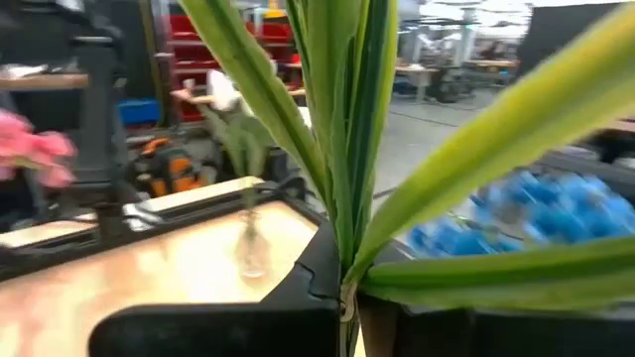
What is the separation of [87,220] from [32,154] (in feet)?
1.714

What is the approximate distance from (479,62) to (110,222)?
18.110 feet

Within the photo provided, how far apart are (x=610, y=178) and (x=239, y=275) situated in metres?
2.333

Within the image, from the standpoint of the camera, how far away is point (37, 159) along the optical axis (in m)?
0.264

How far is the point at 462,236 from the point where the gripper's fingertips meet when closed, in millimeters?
157

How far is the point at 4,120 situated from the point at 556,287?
1.165 feet

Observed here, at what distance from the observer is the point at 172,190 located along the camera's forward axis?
202.6 cm

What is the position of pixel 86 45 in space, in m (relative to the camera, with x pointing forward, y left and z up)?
(0.581, 0.426, 0.247)

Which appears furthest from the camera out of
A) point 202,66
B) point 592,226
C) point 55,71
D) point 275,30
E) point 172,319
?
point 275,30

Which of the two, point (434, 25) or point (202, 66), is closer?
point (202, 66)

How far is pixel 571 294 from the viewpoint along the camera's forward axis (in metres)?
0.062

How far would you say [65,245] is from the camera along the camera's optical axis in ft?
1.925

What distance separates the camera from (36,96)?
2250 millimetres

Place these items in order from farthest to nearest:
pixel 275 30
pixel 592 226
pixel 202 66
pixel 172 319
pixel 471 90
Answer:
pixel 471 90
pixel 275 30
pixel 202 66
pixel 592 226
pixel 172 319

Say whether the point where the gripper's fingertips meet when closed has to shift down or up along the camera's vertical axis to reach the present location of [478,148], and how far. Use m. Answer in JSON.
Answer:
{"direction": "up", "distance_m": 0.025}

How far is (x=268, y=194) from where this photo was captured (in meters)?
0.810

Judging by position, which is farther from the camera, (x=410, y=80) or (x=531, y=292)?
(x=410, y=80)

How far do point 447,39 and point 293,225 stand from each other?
5190 mm

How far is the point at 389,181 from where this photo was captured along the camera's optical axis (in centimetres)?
307.7

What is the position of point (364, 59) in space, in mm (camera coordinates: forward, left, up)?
(79, -11, 30)

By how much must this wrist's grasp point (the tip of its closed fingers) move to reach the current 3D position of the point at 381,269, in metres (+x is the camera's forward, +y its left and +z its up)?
(-0.037, -0.003, -0.002)

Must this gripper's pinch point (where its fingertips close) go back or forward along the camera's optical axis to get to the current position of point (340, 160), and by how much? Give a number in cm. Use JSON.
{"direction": "back", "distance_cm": 2.6}

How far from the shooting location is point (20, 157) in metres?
0.255

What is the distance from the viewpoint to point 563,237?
0.181 metres

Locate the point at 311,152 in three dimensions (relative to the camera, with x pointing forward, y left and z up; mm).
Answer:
(88, 2, 8)

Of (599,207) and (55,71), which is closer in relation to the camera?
(599,207)

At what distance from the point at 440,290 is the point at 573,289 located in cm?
2.6
